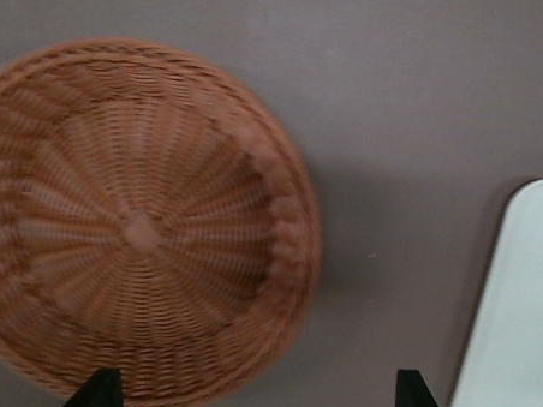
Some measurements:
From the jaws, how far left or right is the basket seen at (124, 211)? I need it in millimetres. 131 mm left.
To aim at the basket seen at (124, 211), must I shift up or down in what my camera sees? Up.
